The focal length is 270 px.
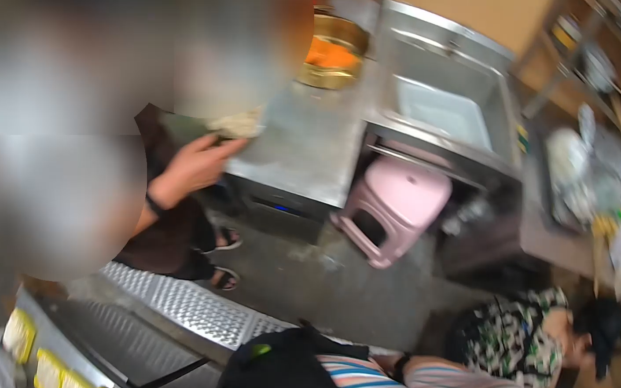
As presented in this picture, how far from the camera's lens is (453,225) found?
3.760ft

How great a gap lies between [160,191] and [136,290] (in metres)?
1.213

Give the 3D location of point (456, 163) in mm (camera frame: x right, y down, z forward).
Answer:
(509, -97, 836)

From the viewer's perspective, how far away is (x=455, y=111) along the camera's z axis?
877mm

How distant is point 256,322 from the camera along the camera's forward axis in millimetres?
1209

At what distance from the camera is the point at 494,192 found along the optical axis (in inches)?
32.57

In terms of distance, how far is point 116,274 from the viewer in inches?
48.30

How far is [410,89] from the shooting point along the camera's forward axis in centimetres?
89.2

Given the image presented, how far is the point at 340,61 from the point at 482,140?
58.7cm

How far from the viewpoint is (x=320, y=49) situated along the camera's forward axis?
72.1cm

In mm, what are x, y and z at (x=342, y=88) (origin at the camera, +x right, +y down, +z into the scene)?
(104, -325, 790)

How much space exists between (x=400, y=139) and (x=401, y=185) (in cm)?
19.6

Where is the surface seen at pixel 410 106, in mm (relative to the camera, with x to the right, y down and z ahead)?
(368, -309, 898)

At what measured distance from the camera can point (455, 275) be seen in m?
1.162

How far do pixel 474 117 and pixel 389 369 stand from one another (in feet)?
2.913

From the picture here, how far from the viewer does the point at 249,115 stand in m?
0.590

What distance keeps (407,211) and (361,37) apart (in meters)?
0.622
